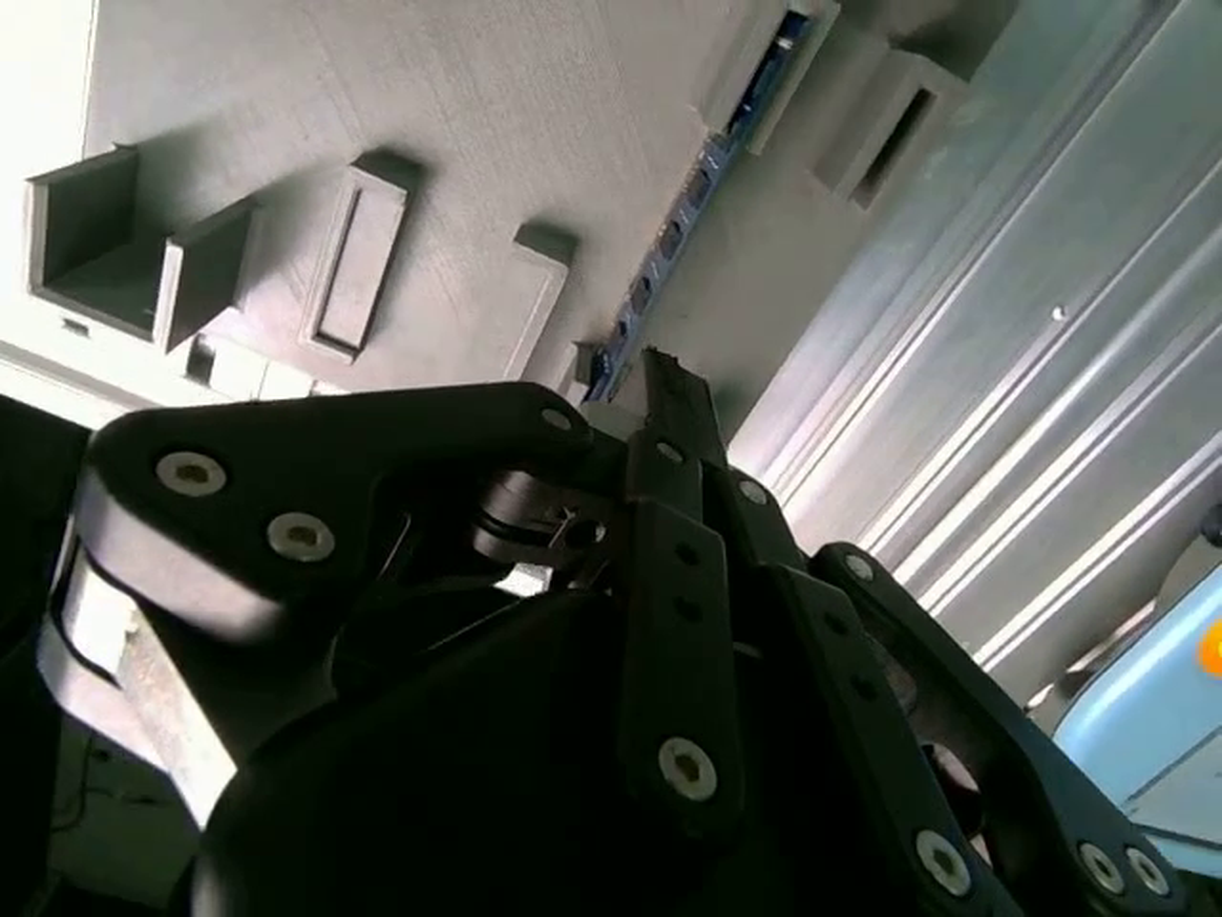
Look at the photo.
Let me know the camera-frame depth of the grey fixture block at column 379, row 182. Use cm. ~20 cm
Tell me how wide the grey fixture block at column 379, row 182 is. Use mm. ~18 mm
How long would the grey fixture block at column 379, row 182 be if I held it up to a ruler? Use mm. ~60 mm
